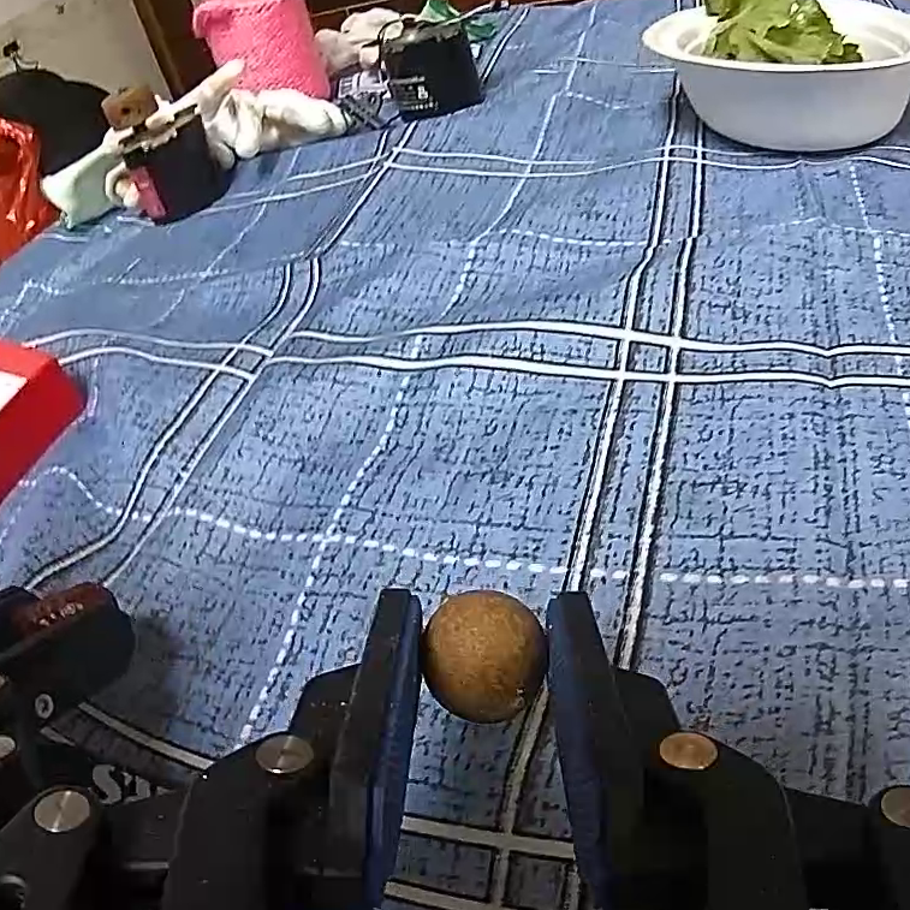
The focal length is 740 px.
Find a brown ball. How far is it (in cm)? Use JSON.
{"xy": [481, 649], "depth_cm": 11.2}
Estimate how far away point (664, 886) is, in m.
0.064
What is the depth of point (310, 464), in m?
0.226
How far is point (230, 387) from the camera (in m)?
0.266
